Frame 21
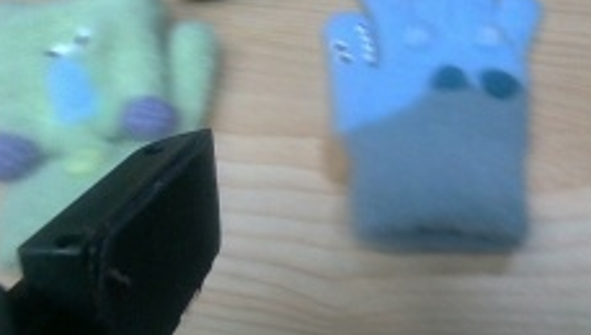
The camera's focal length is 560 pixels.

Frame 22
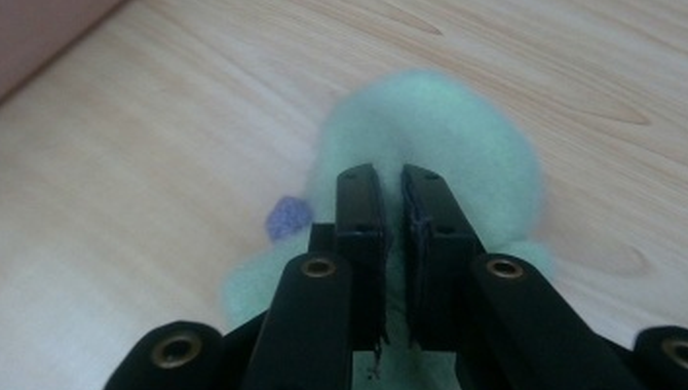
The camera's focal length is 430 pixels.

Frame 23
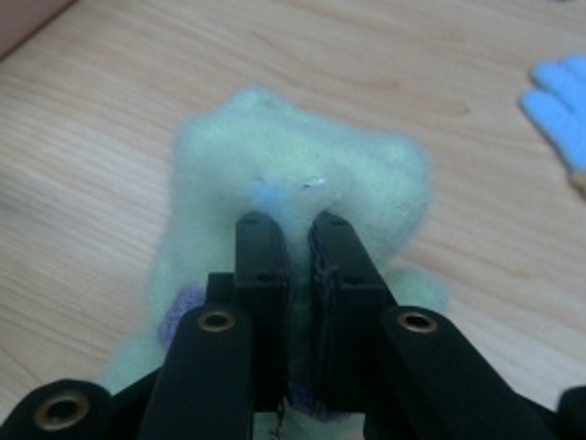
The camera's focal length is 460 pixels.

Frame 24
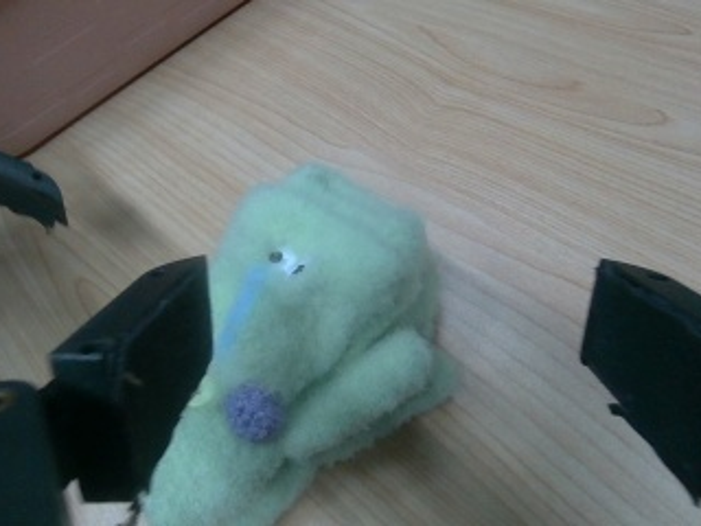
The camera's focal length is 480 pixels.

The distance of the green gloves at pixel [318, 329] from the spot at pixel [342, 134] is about 12.9cm.
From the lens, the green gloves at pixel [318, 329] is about 13.9cm away.
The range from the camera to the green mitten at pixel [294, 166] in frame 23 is 9.3cm.
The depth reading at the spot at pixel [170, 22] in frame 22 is 20.6cm.
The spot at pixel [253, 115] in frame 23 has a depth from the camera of 10.0cm.
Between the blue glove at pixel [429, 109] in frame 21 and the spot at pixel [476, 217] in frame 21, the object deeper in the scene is the blue glove at pixel [429, 109] in frame 21.
